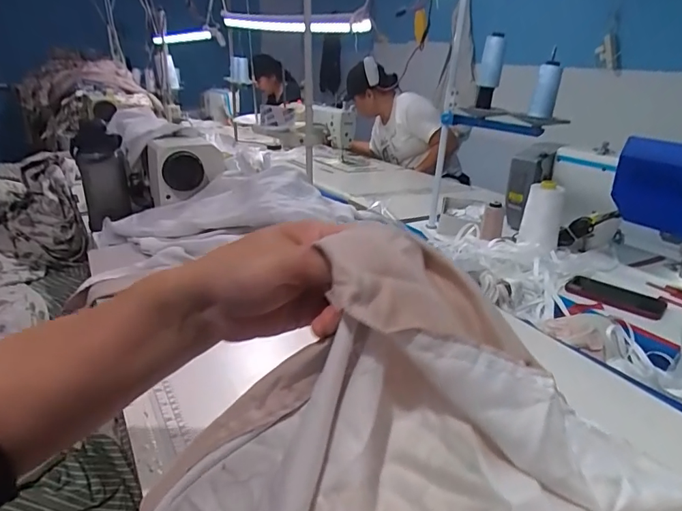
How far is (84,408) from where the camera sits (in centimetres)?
31.9

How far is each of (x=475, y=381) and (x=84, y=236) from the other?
5.104 ft

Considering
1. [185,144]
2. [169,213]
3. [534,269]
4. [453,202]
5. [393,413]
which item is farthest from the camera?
[453,202]

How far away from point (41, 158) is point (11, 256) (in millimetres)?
317

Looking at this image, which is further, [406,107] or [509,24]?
[406,107]

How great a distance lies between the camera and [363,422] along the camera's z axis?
0.797 ft

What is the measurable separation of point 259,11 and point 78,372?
1498mm

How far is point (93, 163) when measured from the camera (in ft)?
3.602

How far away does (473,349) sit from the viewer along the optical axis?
0.244 metres

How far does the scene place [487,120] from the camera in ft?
3.389

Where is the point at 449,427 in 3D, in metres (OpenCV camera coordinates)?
(0.059, 0.093, 0.252)

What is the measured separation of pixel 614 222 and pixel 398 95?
1.301 metres

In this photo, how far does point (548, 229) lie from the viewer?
3.348ft

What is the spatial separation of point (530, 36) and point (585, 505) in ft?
4.506

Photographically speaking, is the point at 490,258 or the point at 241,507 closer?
the point at 241,507

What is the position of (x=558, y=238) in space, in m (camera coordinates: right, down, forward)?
(0.498, -0.038, 1.057)

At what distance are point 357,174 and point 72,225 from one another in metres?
1.096

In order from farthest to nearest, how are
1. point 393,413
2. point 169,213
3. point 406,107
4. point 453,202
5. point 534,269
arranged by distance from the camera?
point 406,107
point 453,202
point 169,213
point 534,269
point 393,413

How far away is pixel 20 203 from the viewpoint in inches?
65.24

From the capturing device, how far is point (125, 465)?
1094 mm

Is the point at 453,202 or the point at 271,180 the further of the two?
the point at 453,202

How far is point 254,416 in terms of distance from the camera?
29.3 cm

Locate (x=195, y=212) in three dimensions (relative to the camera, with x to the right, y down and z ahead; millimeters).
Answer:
(-307, -92, 998)
